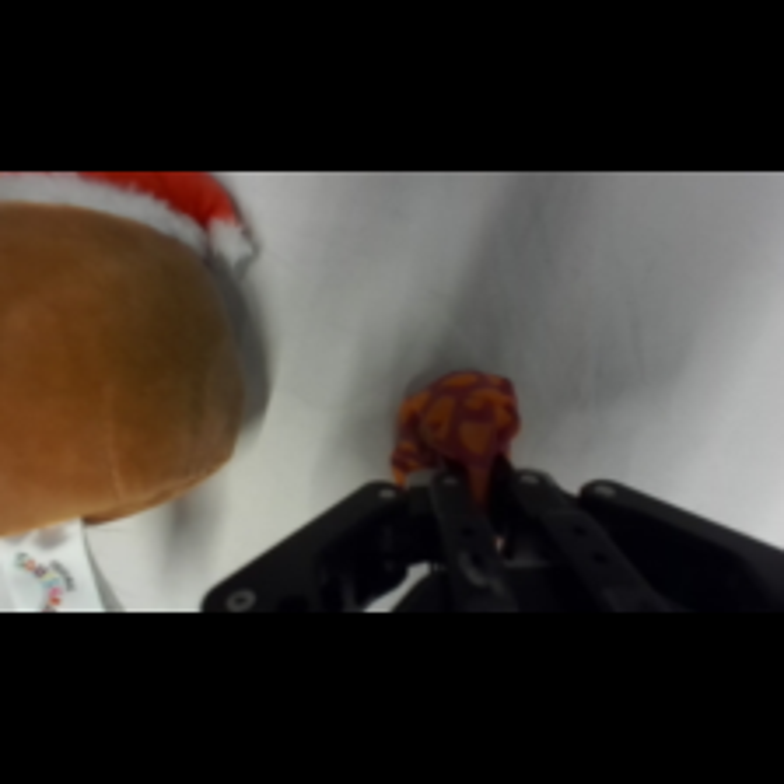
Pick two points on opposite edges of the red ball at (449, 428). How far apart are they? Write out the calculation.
True size ≈ 4.2 cm
Opposite edges: (397, 417), (510, 442)
Apparent size = sqrt((510 - 397)^2 + (442 - 417)^2) = 116 px
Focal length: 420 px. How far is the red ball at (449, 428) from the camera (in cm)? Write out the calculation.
Depth = focal length * true size / apparent size = 420 * 4.2 / 116 = 15.2 cm
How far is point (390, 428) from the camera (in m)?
0.180
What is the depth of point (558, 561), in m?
0.086
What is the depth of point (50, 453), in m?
0.104
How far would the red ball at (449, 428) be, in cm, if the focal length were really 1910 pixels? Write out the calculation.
Depth = focal length * true size / apparent size = 1910 * 4.2 / 116 = 69.2 cm
